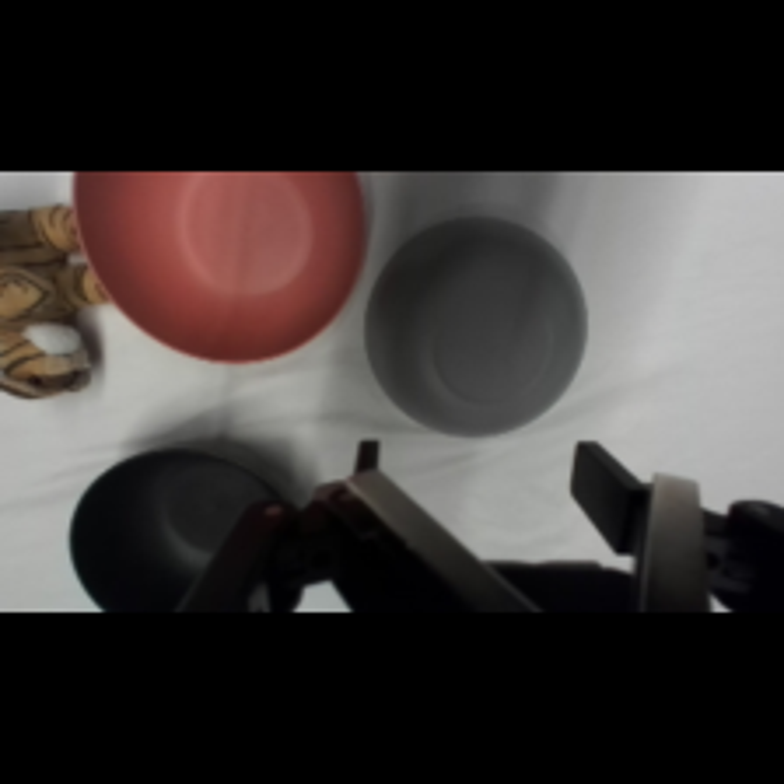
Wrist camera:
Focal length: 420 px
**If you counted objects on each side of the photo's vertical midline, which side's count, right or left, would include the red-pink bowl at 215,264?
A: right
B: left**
B

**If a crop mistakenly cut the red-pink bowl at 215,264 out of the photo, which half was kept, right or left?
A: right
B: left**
A

